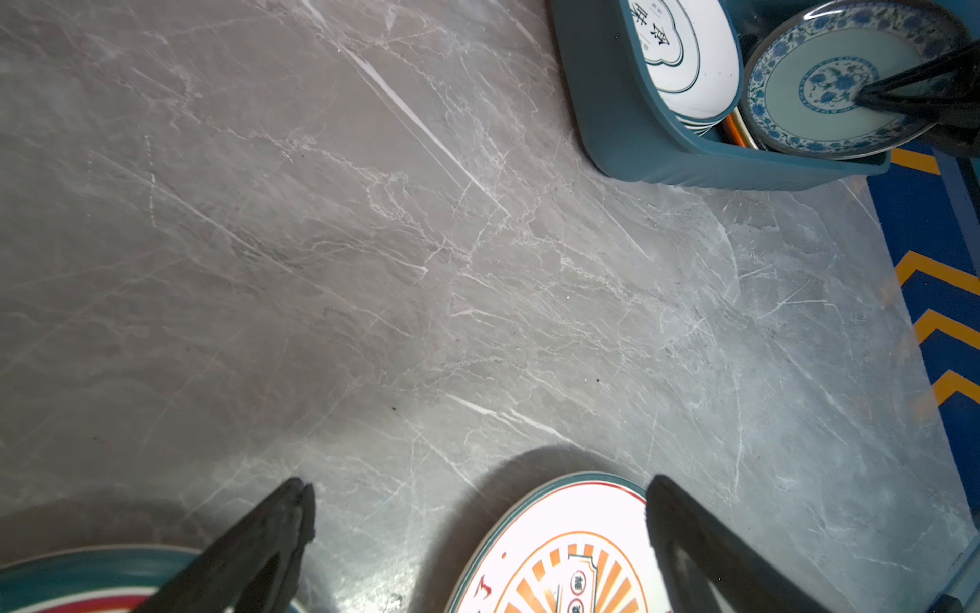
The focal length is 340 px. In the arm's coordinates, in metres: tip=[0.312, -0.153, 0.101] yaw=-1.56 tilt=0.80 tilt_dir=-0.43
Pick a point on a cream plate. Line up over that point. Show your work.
Cream plate: at (566, 556)
Spot straight below the gripper: (403, 450)
Gap right in the picture ~ 0.094 m
Gap up in the picture ~ -0.058 m
Picture right, in the arm's axes = (cos(yaw), sin(yaw)) = (cos(-1.56), sin(-1.56)) = (0.011, -1.000)
Picture up, in the arm's axes = (-sin(yaw), cos(yaw)) = (1.000, 0.011)
Move = gap right * picture right + gap up * picture up = 0.094 * (0.011, -1.000) + (-0.058) * (1.000, 0.011) = (-0.057, -0.095) m
Target = tip + move = (0.312, -0.153) + (-0.057, -0.095) = (0.255, -0.248) m
Distance to move = sqrt((-0.057)**2 + (-0.095)**2) = 0.111 m
Lined up to begin with (within 0.02 m)? 0.111 >= 0.02, so no
